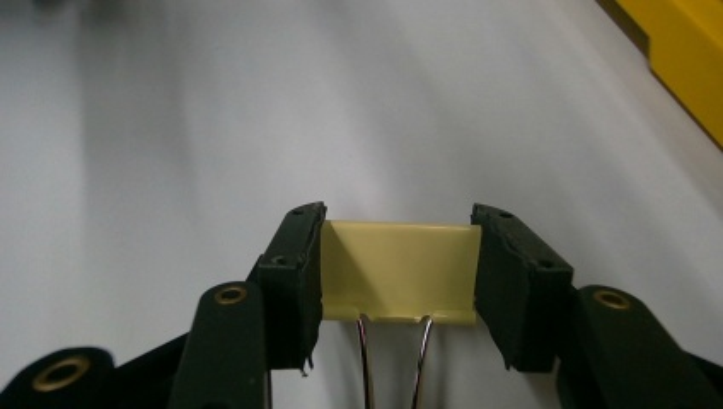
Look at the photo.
How far off is the spot at [99, 164] from whoever took this picture? Report lengths in m. Answer in JSON.
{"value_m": 0.145}

How much distance lies between the spot at [602, 116] and the pale yellow binder clip seen at [398, 271], point to point? Report lengths in m. Answer in JSON.
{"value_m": 0.115}

The pale yellow binder clip seen at [398, 271] is how far from the camera? Report lengths in m. Answer in JSON.
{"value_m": 0.088}

Depth estimate for the spot at [381, 387], please. Report lengths in m. Answer in JSON.
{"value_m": 0.108}

Which is closer: the spot at [295, 218], the spot at [602, 116]? Answer in JSON.
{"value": "spot at [295, 218]"}

What is the distance between the camera and the spot at [381, 375]? Report lengths in m. Answer in JSON.
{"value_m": 0.110}

Who's closer to the camera, the spot at [394, 271] or the spot at [50, 247]? Answer in JSON.
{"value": "spot at [394, 271]"}

